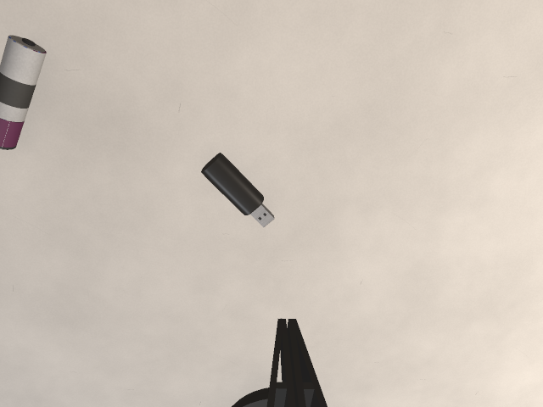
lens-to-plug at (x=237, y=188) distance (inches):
6.9
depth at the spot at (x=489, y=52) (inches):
6.8
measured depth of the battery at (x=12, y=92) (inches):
5.7
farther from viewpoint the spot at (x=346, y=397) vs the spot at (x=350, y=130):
spot at (x=346, y=397)
